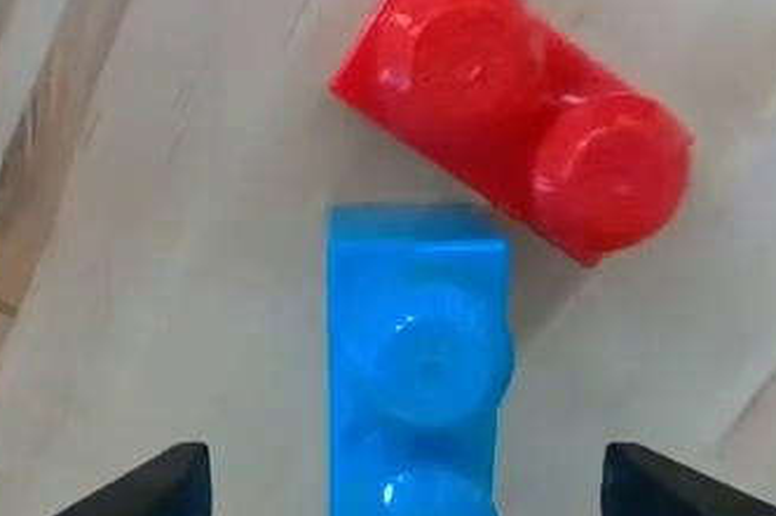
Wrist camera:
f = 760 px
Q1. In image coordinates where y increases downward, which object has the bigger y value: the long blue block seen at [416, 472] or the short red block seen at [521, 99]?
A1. the long blue block

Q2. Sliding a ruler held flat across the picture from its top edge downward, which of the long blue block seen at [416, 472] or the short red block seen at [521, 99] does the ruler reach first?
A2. the short red block

